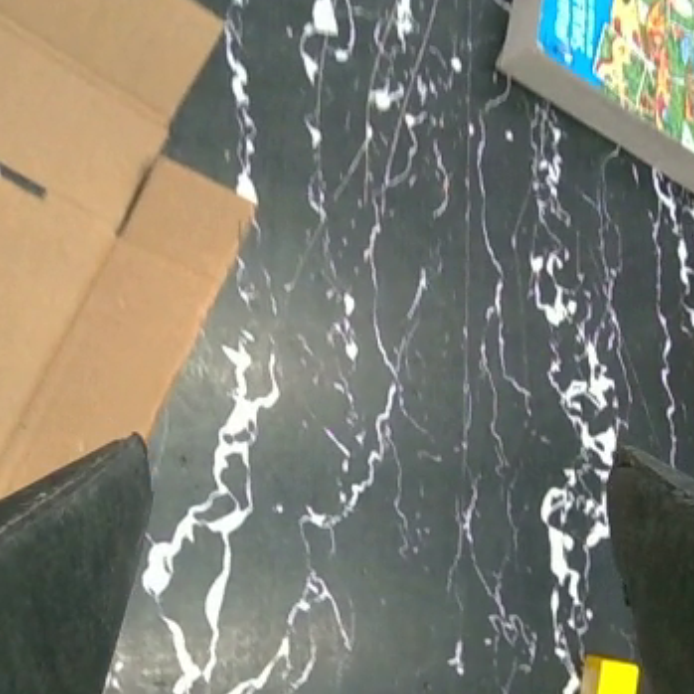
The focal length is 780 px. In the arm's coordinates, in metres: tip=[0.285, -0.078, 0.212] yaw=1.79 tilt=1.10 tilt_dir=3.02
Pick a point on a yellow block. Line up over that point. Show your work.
Yellow block: pixel (607, 693)
Where the gripper would land: (119, 461)
Gap right in the image ≈ 0.258 m
Gap up in the image ≈ -0.124 m
Image right, in the arm's axes = (cos(yaw), sin(yaw)) = (cos(1.79), sin(1.79)) = (-0.217, 0.976)
Image up, in the arm's axes = (-sin(yaw), cos(yaw)) = (-0.976, -0.217)
Move = gap right · image right + gap up · image up = 0.258 · (-0.217, 0.976) + (-0.124) · (-0.976, -0.217) = (0.065, 0.279) m
New position = tip + move = (0.285, -0.078) + (0.065, 0.279) = (0.350, 0.201) m
Distance to move = √(0.065² + 0.279²) = 0.286 m
Lined up already (within 0.02 m)? 0.286 ≥ 0.02, so no
